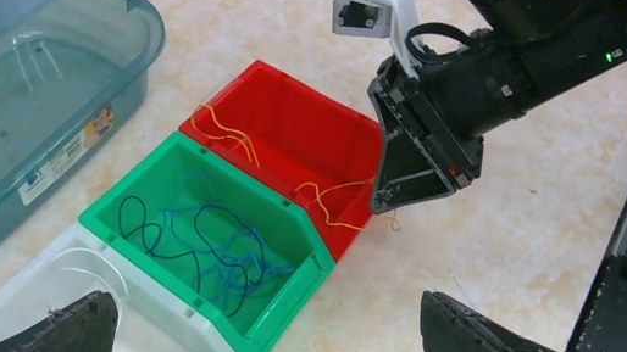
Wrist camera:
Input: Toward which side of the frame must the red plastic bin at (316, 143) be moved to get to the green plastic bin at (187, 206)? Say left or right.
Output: left
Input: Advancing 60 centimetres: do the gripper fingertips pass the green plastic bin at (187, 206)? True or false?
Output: True.
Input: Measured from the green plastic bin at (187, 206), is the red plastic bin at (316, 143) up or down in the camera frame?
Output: up
